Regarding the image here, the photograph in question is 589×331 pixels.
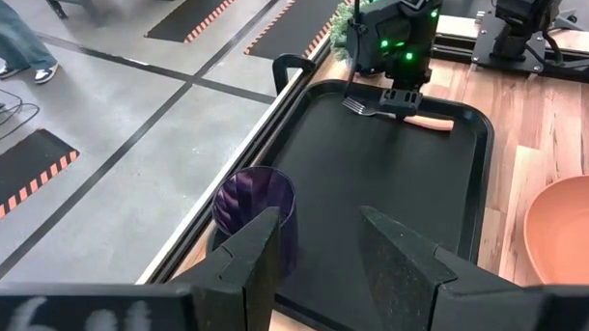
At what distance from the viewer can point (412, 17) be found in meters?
0.424

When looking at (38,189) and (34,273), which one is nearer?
(34,273)

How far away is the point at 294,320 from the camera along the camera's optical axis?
40.5cm

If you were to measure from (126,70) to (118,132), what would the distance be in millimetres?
754

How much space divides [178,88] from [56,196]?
105.1 cm

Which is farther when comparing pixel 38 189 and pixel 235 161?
pixel 38 189

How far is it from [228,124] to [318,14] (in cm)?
142.8

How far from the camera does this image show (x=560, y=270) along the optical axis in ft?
1.327

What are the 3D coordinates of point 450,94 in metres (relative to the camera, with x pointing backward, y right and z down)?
(-0.632, 0.316, -0.145)

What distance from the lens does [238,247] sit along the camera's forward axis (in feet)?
0.241

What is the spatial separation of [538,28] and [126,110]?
233.1 centimetres

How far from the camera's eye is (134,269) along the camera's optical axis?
1.441 meters

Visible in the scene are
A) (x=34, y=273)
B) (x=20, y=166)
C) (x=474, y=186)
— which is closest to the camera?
(x=474, y=186)

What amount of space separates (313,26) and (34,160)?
2.256 meters

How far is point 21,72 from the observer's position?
271.5cm

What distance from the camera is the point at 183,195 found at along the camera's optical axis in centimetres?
168.0

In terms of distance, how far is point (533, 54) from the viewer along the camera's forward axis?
2.060ft

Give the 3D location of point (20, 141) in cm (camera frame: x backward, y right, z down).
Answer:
(-213.7, -189.6, -16.7)

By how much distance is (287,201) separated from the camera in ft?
1.158

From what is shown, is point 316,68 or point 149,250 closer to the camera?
point 316,68

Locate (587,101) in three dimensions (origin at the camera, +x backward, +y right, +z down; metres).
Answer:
(-0.577, 0.545, -0.118)

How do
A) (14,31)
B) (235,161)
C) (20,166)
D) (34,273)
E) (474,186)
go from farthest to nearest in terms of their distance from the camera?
(14,31), (20,166), (34,273), (235,161), (474,186)

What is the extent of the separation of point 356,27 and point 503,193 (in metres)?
0.339
